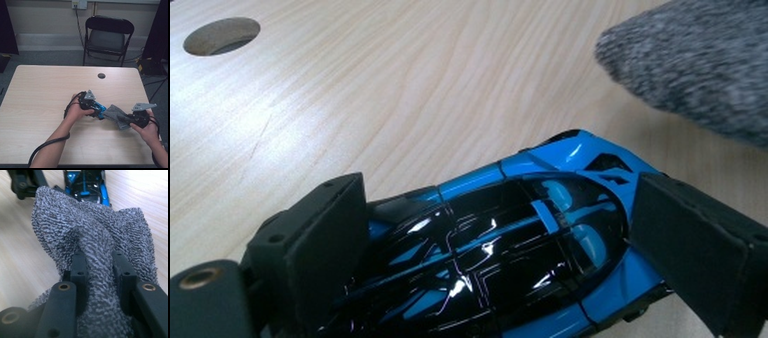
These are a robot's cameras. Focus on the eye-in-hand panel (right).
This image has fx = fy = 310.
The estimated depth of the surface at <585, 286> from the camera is 3.5 inches.
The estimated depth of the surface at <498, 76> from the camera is 7.4 inches.
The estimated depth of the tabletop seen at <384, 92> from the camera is 7.2 inches.
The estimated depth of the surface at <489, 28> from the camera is 8.6 inches.
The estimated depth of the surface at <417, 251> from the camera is 3.7 inches.
